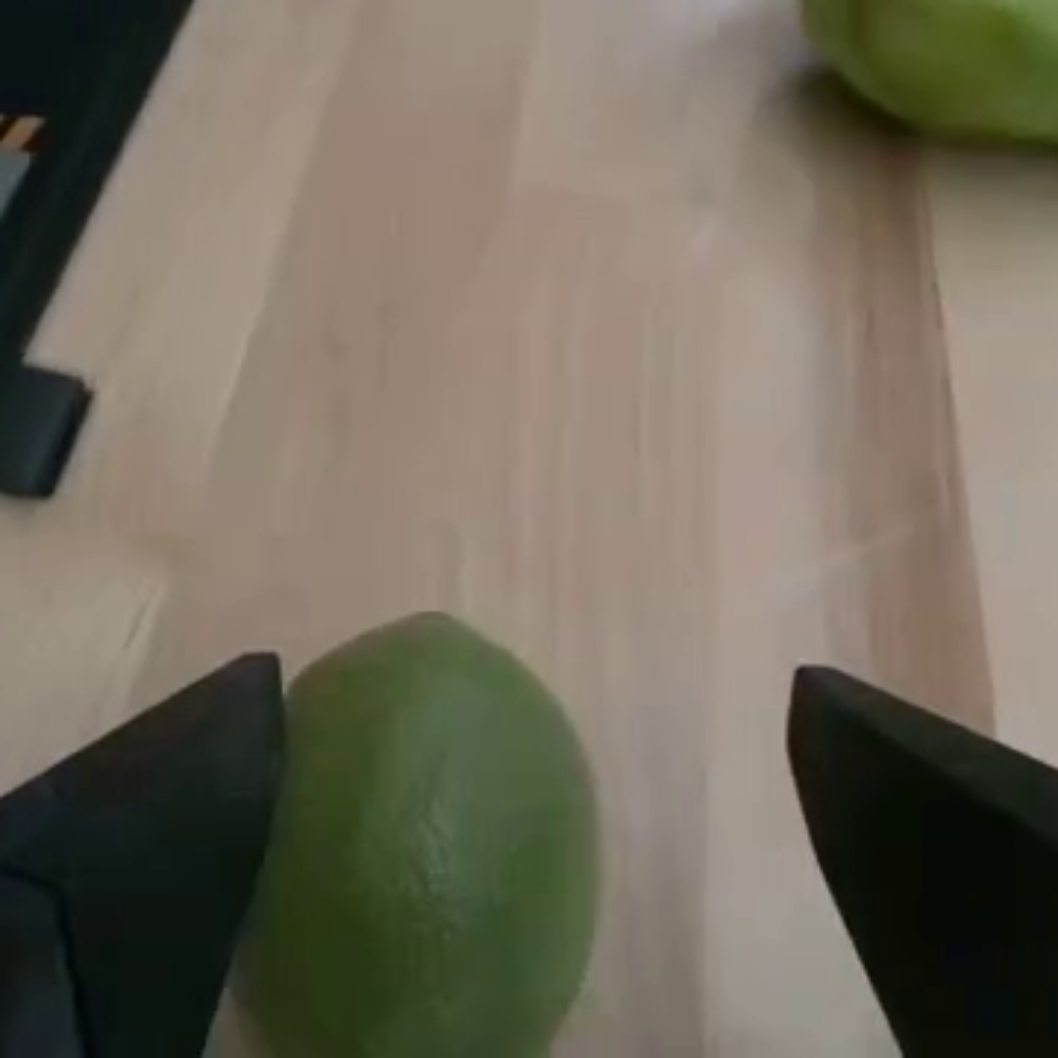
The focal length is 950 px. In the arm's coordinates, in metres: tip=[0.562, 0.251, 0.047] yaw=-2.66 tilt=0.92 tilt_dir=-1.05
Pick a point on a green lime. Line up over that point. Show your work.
Green lime: at (427, 839)
Going straight down, the gripper lands at: (548, 704)
Error right in the image ≈ -0.014 m
Error up in the image ≈ -0.018 m
Image right, in the arm's axes = (cos(yaw), sin(yaw)) = (cos(-2.66), sin(-2.66)) = (-0.886, -0.463)
Image up, in the arm's axes = (-sin(yaw), cos(yaw)) = (0.463, -0.886)
Move = error right × image right + error up × image up = -0.014 × (-0.886, -0.463) + (-0.018) × (0.463, -0.886) = (0.004, 0.022) m
Goal = tip + move = (0.562, 0.251) + (0.004, 0.022) = (0.566, 0.273) m
Length of the move = √(0.004² + 0.022²) = 0.022 m
Lined up to begin with (within 0.02 m)? 0.022 ≥ 0.02, so no
